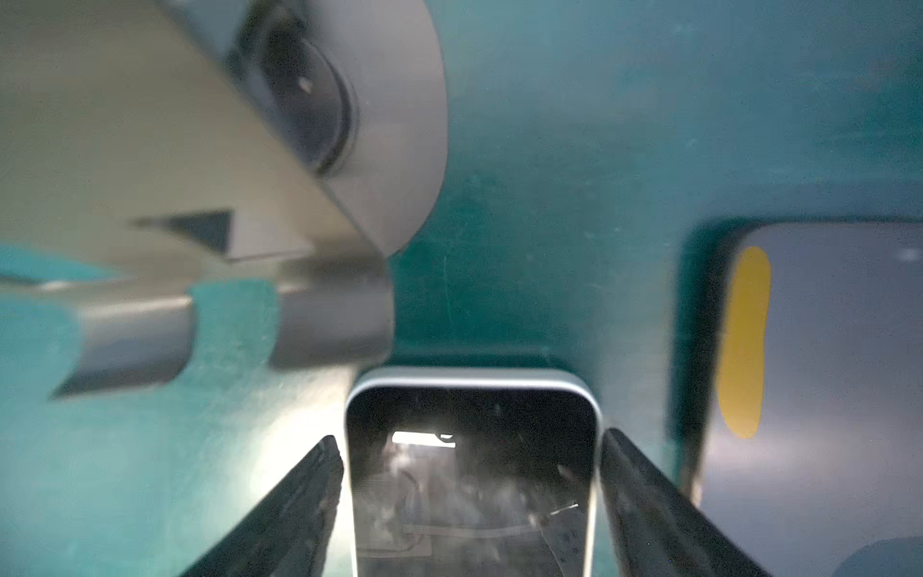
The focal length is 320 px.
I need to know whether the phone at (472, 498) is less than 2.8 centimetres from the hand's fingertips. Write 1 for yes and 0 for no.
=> 1
